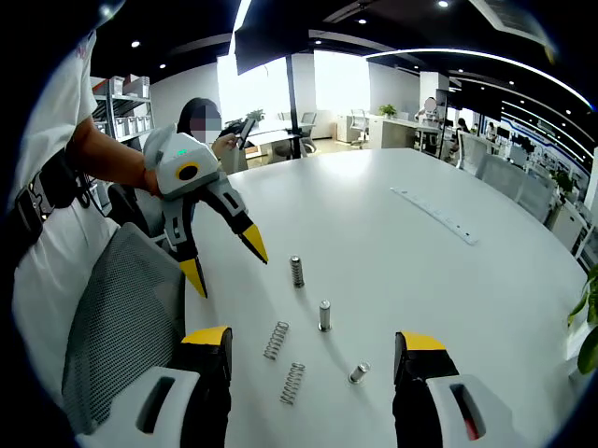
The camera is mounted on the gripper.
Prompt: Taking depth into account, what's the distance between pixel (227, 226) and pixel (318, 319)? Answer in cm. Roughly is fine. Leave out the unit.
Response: 31

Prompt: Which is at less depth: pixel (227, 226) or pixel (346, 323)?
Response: pixel (346, 323)

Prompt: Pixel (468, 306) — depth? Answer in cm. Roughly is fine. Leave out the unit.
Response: 23

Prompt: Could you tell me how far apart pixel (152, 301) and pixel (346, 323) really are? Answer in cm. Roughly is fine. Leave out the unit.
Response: 30

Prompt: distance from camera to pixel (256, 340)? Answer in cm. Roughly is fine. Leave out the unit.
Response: 23

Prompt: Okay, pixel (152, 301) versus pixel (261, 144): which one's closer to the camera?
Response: pixel (152, 301)

